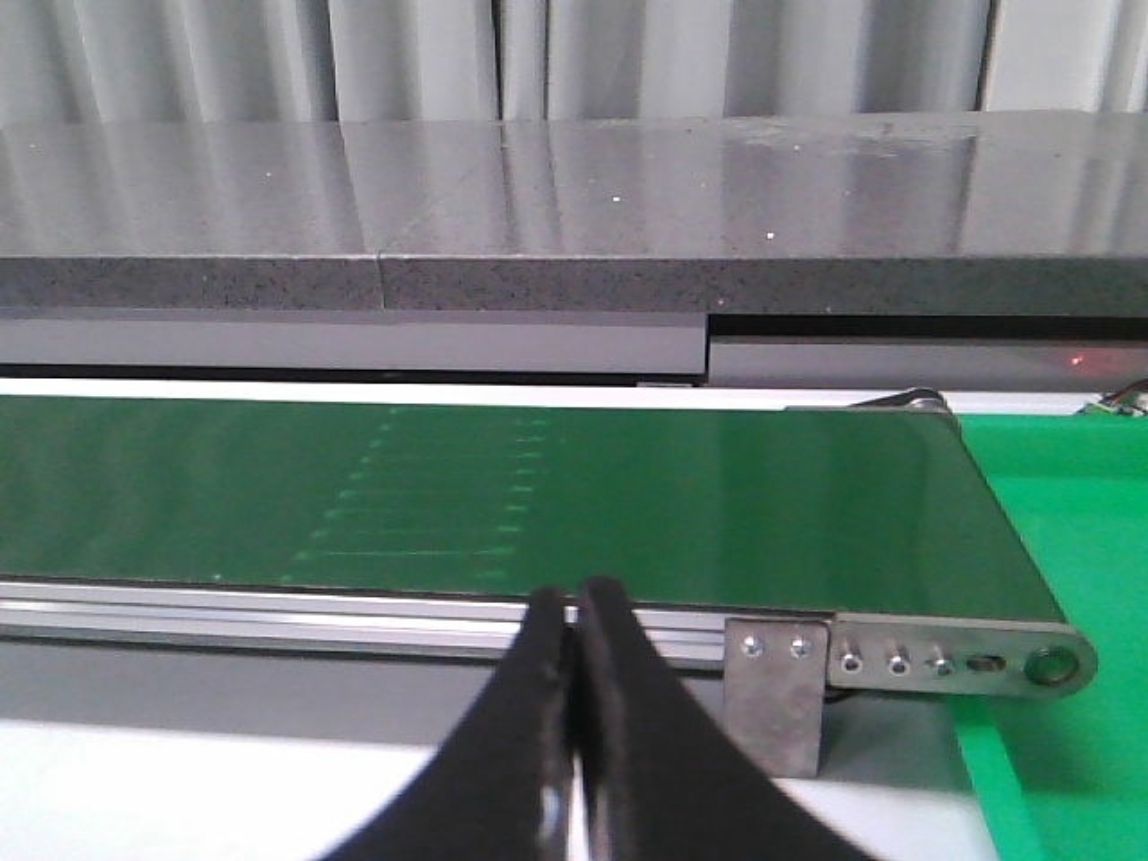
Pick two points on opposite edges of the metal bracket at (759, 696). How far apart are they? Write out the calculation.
Actual span ≈ 3.3 cm
Endpoints: (723, 695), (823, 700)
Span in pixels = √((823 − 723)² + (700 − 695)²) = 100 px
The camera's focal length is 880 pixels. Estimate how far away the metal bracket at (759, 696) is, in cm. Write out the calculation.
Distance from the camera = focal length × actual span / span in pixels = 880 × 3.3 / 100 = 29.0 cm
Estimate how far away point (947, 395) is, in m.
0.57
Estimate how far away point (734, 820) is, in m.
0.07
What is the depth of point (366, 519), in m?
0.35
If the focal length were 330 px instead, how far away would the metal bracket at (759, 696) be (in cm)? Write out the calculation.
Distance from the camera = focal length × actual span / span in pixels = 330 × 3.3 / 100 = 10.9 cm
